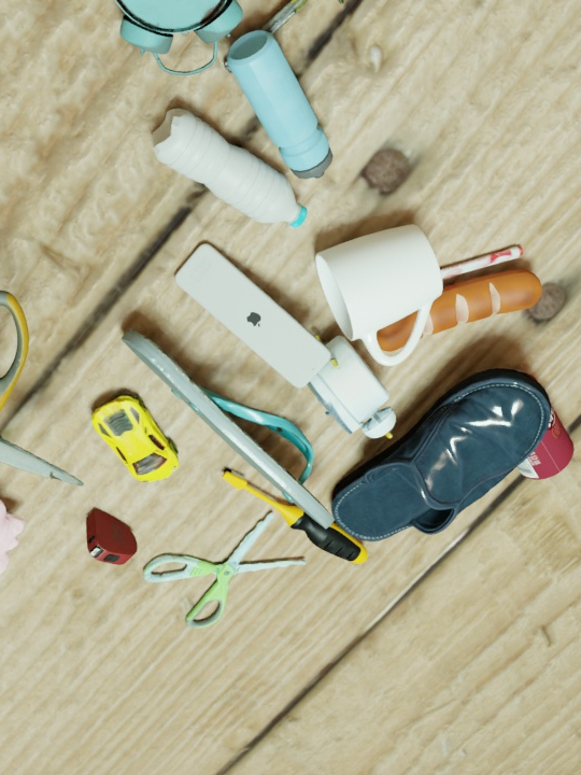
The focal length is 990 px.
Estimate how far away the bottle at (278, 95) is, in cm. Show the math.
Edges: (242, 35), (316, 177)
True span across the line of sight ≈ 12.4 cm
Span in the image = √((316 - 242)² + (177 - 35)²) = 160 px
Distance = focal length × true span / span in the image = 990 × 12.4 / 160 = 76.7 cm
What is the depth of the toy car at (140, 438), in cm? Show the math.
Edges: (107, 401), (167, 477)
True span across the line of sight ≈ 8.9 cm
Span in the image = √((167 - 107)² + (477 - 401)²) = 97 px
Distance = focal length × true span / span in the image = 990 × 8.9 / 97 = 90.8 cm
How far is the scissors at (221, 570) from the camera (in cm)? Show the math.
Edges: (167, 582), (272, 513)
True span across the line of sight ≈ 13.2 cm
Span in the image = √((272 - 167)² + (582 - 513)²) = 126 px
Distance = focal length × true span / span in the image = 990 × 13.2 / 126 = 103.7 cm
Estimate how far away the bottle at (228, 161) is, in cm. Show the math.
Edges: (159, 126), (303, 222)
True span across the line of sight ≈ 13.8 cm
Span in the image = √((303 - 159)² + (222 - 126)²) = 173 px
Distance = focal length × true span / span in the image = 990 × 13.8 / 173 = 79.0 cm
